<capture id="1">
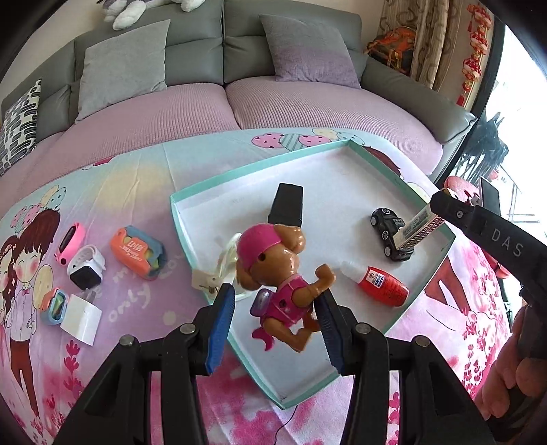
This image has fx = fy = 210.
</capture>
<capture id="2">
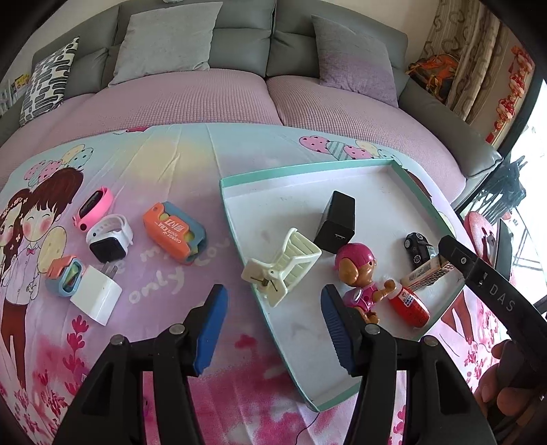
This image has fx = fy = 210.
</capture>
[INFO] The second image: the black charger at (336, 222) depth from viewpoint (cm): 18.4
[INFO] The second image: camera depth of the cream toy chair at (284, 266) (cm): 14.3
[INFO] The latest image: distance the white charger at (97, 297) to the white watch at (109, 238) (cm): 5.7
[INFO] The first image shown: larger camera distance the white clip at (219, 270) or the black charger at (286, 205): black charger
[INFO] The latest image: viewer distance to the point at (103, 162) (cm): 23.5
